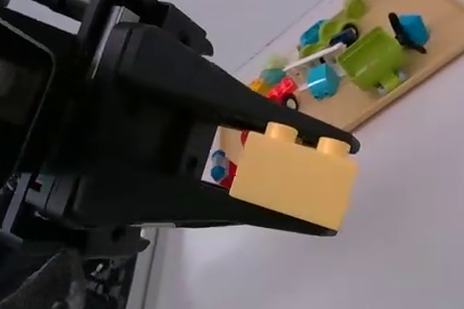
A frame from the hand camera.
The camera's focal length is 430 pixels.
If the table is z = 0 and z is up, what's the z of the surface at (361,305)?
0.0 cm
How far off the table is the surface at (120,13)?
27.2 cm
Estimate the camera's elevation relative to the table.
28.4 cm
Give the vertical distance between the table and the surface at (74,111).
26.2 cm
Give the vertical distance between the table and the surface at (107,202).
24.0 cm
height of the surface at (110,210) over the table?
23.8 cm
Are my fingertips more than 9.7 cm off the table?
Yes
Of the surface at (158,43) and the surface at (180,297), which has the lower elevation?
The surface at (180,297)
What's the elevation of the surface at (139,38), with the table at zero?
26.4 cm
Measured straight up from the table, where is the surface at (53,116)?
26.6 cm
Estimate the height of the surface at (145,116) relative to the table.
24.6 cm
